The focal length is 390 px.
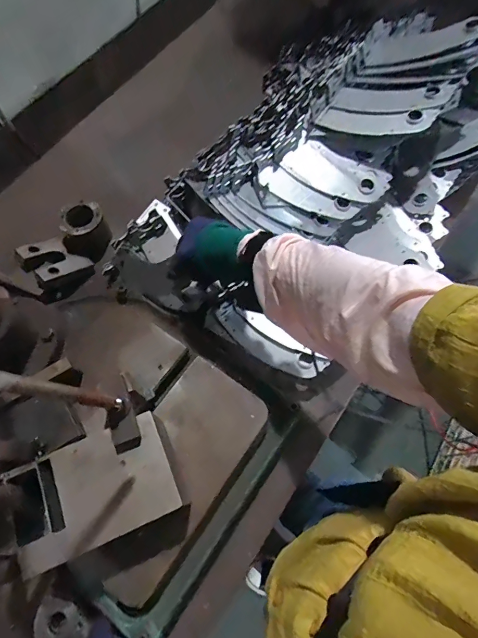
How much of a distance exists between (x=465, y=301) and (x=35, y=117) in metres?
1.29

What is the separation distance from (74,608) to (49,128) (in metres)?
1.22

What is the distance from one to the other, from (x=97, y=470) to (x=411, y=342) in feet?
1.24

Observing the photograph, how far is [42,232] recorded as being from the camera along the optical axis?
32.69 inches

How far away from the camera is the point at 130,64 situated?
1.27 m

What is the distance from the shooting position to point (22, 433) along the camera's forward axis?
1.617 ft

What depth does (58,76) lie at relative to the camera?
1.19 metres

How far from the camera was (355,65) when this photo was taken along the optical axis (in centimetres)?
64.0

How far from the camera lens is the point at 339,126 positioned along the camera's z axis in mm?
632

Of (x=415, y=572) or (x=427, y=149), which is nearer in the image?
(x=415, y=572)

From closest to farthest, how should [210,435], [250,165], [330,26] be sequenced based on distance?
[210,435], [250,165], [330,26]

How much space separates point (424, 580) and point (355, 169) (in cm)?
57.7

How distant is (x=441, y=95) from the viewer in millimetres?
594

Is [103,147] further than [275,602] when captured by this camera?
Yes

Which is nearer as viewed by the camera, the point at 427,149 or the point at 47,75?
the point at 427,149

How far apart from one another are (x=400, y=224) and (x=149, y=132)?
52.1cm

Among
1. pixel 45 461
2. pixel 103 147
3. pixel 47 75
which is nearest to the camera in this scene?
pixel 45 461

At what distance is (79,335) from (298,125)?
1.578 ft

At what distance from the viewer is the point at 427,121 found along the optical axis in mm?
589

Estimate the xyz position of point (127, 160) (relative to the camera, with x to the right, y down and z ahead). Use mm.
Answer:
(-230, -329, 808)

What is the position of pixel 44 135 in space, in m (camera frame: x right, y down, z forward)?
(-0.586, -0.552, 1.176)

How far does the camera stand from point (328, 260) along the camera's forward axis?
381 millimetres

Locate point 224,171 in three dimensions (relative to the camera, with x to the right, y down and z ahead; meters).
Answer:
(-0.023, -0.231, 0.613)
